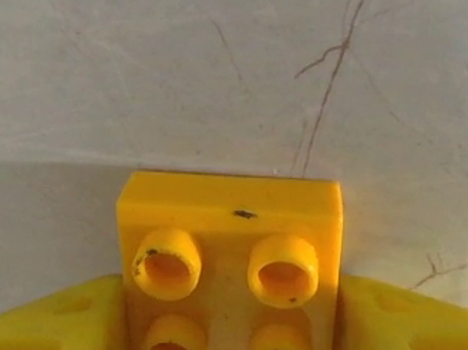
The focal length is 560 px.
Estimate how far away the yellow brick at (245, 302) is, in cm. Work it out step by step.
Real size ≈ 3.1 cm
Edges: (125, 302), (336, 302)
Apparent size = 336 - 125 = 211 px
Distance from the camera = focal length × real size / apparent size = 560 × 3.1 / 211 = 8.2 cm
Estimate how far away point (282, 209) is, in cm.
7.5
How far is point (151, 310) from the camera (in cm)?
8.3
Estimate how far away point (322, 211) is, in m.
0.07
